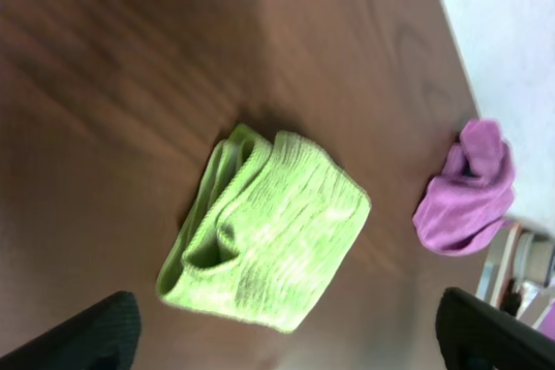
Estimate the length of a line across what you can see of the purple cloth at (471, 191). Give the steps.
Actual span ≈ 22.5 cm
Edge pixels: (440, 254), (500, 133)
Span in the image = sqrt((500 - 440)^2 + (254 - 133)^2) = 135 px
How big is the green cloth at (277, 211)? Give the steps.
Actual span ≈ 12.6 cm
Edge pixels: (231, 318), (308, 141)
Span in the image = sqrt((308 - 231)^2 + (318 - 141)^2) = 193 px
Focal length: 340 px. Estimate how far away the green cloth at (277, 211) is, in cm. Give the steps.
Depth = focal length * actual span / span in the image = 340 * 12.6 / 193 = 22.2 cm
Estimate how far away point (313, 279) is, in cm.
26.9
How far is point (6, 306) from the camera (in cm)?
15.7
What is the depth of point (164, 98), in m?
0.194
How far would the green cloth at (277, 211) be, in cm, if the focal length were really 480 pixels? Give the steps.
Depth = focal length * actual span / span in the image = 480 * 12.6 / 193 = 31.3 cm
